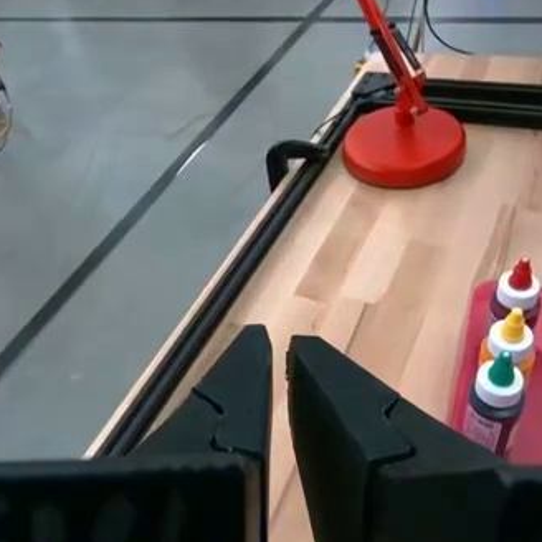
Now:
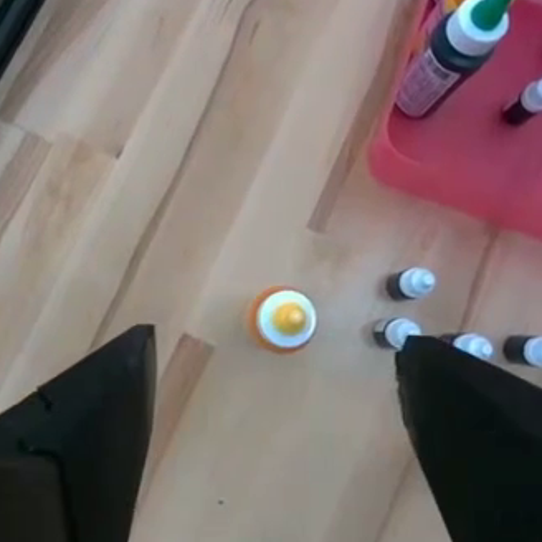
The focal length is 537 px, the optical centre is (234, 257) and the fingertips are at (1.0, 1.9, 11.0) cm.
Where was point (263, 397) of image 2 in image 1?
out of view
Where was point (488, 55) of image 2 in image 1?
[519, 406]
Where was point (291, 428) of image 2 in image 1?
out of view
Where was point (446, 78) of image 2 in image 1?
[492, 428]
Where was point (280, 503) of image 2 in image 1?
out of view
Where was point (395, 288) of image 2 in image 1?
out of view
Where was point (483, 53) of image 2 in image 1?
[512, 405]
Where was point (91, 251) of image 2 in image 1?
out of view
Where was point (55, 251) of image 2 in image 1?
out of view
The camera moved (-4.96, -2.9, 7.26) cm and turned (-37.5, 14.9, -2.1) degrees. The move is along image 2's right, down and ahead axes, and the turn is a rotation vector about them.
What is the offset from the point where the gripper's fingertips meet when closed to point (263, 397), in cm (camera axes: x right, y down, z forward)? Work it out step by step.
In image 1: out of view, so can't triangulate
Depth by eye: about 34.0 cm
Right of the camera = (x - centre x) * depth / focal length = (263 - 234) * 34.0 / 537 = 1.8 cm
Down from the camera = (y - centre y) * depth / focal length = (397 - 257) * 34.0 / 537 = 8.9 cm
Offset = (right, down, depth) - fingertips = (1.8, 8.9, 34.0) - (1.0, 1.9, 11.0) = (0.8, 7.0, 23.0) cm
Between the fingers? no
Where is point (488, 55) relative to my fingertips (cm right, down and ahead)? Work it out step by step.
In image 1: (519, 406)
Lens distortion: small
Without the rotation = (519, 406) rotated by (37.5, -14.9, 2.1) degrees = (362, 49)
Shift in x = 362 - 488 = -126 px
Pixels from centre = 362 - 234 = 128 px
Depth = (focal length * move right - pixels from centre * move ahead) / shift = (537 * (-4.96) - 128 * 7.26) / (-126) = (-2663.52 - 929.28) / (-126) = -3592.8 / (-126) = 28.5 cm
Right of the camera = (x - centre x) * depth / focal length = (488 - 234) * 28.5 / 537 = 13.5 cm
Down from the camera = (y - centre y) * depth / focal length = (55 - 257) * 28.5 / 537 = -10.7 cm
Offset = (right, down, depth) - fingertips = (13.5, -10.7, 28.5) - (1.0, 1.9, 11.0) = (12.5, -12.6, 17.5) cm
Between the fingers? no
